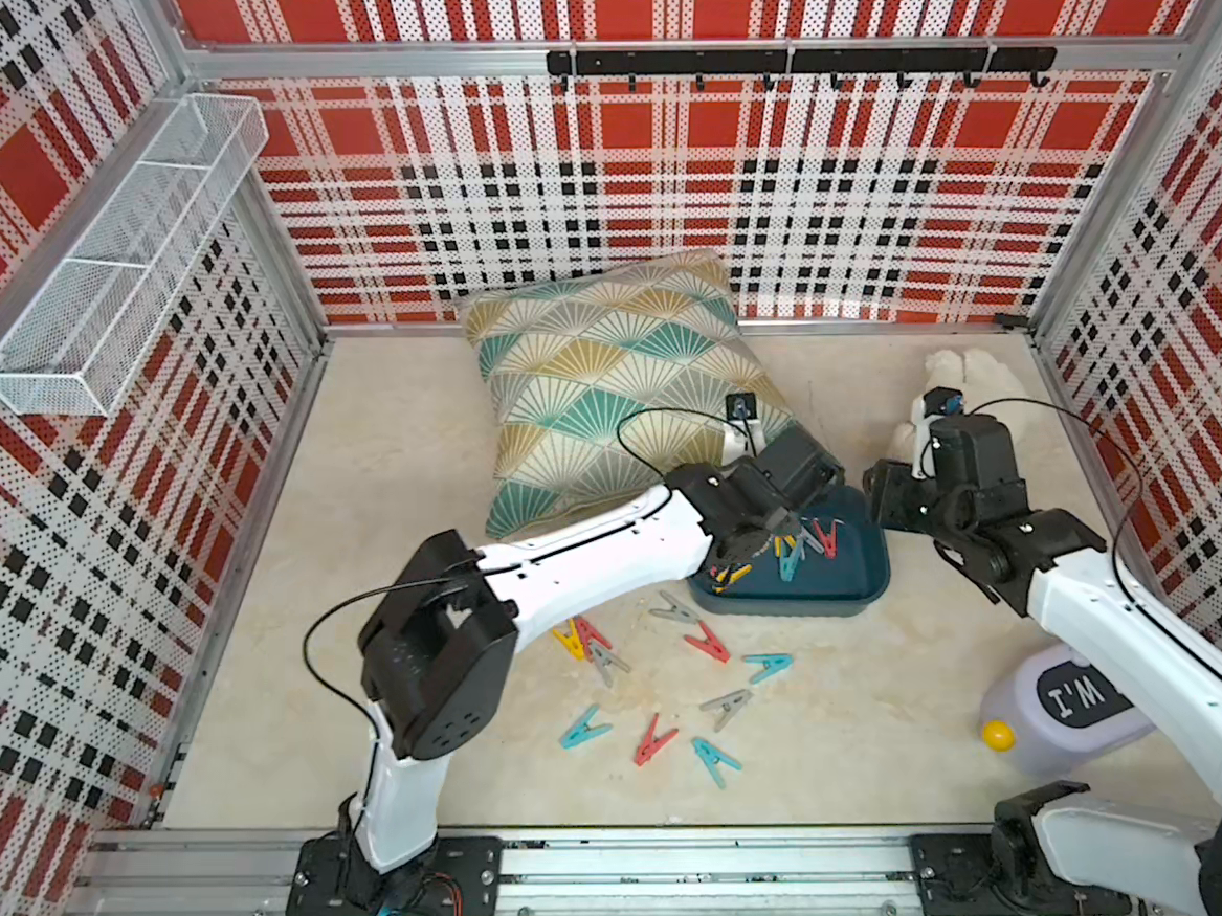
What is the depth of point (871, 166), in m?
1.078
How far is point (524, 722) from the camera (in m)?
0.855
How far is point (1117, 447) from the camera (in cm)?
107.9
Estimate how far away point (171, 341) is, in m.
0.926
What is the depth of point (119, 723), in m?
0.819
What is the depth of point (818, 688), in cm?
88.1
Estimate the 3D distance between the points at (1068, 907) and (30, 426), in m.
1.073
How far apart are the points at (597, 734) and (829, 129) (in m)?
0.811
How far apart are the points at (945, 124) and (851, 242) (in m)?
0.220
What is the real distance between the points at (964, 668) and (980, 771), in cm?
11.3
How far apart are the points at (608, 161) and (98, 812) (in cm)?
95.3
